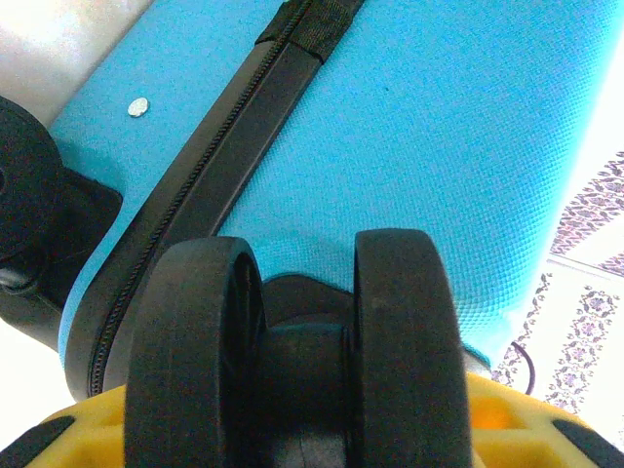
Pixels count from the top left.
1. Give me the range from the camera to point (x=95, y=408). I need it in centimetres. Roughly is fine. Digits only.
7
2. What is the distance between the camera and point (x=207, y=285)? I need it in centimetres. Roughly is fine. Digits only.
6
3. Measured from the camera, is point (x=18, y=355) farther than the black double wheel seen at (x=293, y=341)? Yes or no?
Yes.
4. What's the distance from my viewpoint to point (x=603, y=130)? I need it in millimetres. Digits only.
432
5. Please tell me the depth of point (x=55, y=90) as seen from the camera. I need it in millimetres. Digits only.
175
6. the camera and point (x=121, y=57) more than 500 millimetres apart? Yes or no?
No.
